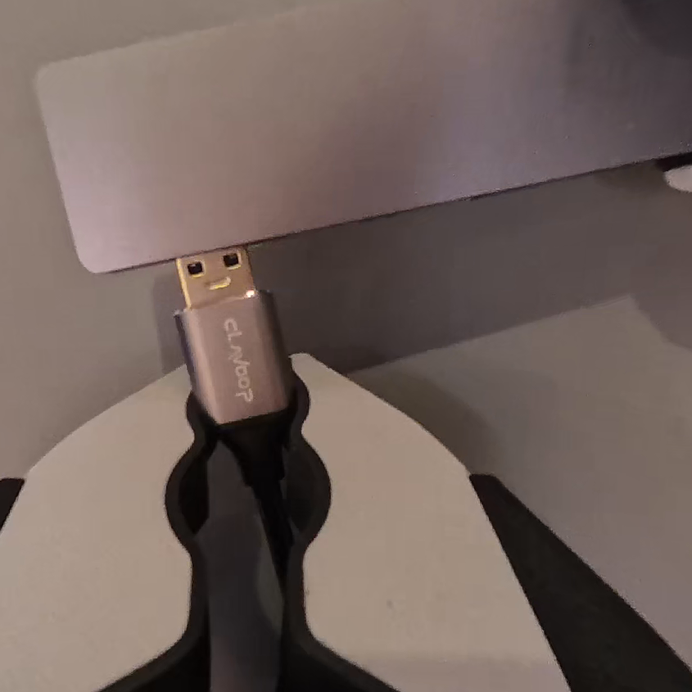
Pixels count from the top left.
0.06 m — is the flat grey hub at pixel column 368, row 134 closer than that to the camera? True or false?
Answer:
False
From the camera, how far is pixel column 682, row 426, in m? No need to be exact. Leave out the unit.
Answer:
0.14
